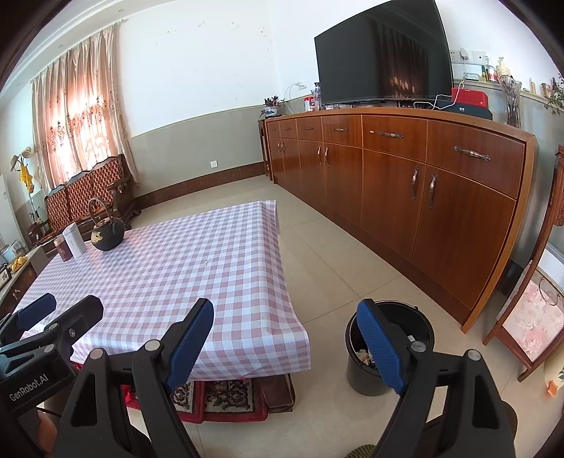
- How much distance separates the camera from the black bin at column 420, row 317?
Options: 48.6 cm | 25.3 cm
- 48.6 cm
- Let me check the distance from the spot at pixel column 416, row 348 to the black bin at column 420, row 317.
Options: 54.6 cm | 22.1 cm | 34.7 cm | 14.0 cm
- 54.6 cm
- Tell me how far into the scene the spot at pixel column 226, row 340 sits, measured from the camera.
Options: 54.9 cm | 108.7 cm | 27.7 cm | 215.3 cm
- 27.7 cm
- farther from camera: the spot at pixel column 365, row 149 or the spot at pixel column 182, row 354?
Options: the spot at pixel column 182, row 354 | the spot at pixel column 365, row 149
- the spot at pixel column 365, row 149
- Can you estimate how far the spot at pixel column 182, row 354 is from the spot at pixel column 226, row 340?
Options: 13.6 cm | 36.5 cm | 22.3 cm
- 22.3 cm
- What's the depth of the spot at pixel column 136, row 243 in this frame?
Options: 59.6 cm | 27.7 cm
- 59.6 cm
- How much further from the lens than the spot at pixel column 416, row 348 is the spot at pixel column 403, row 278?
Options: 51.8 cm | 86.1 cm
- 86.1 cm
